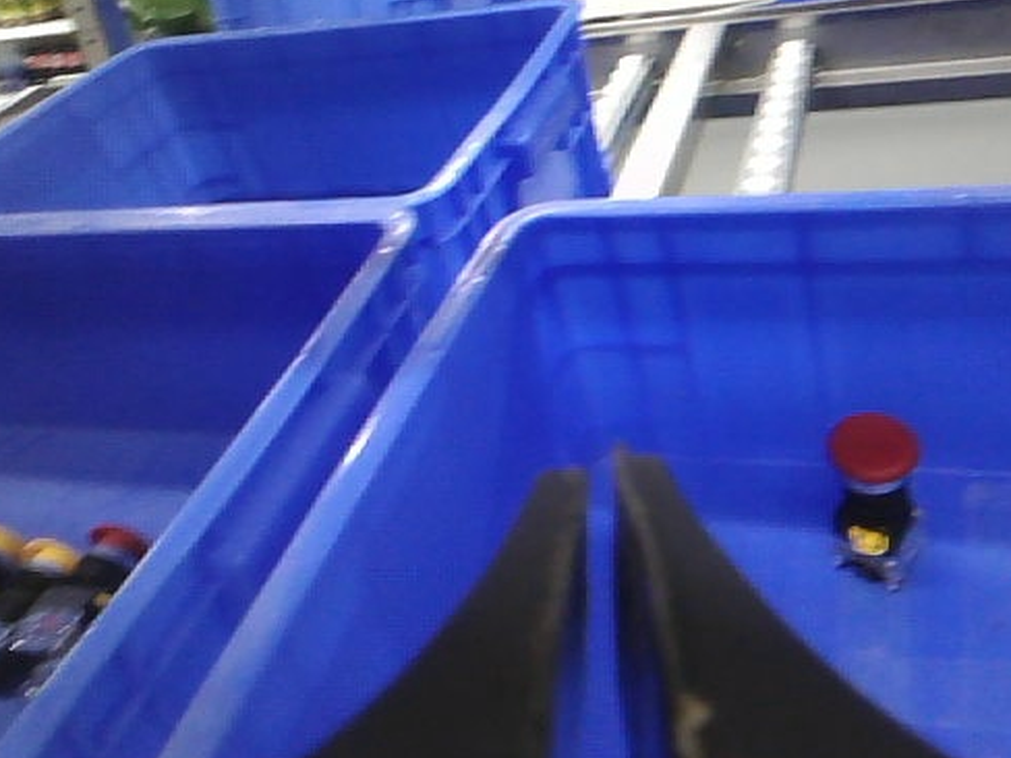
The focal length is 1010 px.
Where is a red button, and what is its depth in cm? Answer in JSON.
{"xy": [873, 448], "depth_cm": 43.1}
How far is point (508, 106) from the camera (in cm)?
61.4
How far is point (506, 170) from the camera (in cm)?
60.5
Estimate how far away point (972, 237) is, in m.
0.43
